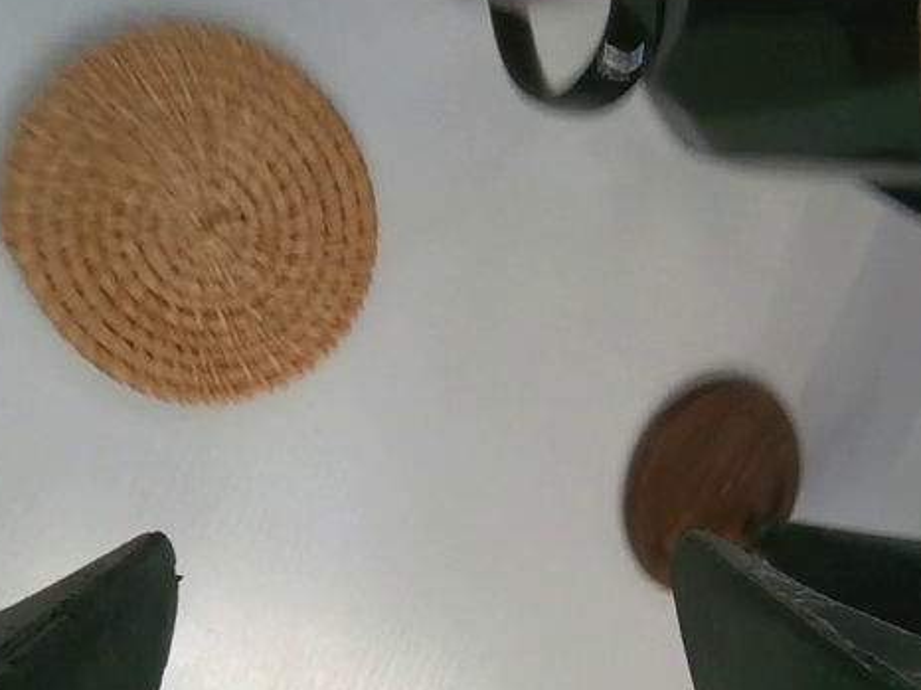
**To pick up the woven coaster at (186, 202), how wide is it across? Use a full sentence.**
Edge to edge, the woven coaster at (186, 202) spans 3.9 inches.

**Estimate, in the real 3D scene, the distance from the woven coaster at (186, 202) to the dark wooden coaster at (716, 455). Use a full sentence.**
The woven coaster at (186, 202) and the dark wooden coaster at (716, 455) are 8.7 inches apart.

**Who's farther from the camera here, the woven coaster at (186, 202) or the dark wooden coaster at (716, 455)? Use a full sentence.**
Between the dark wooden coaster at (716, 455) and the woven coaster at (186, 202), the one that lies farther from the camera is the dark wooden coaster.

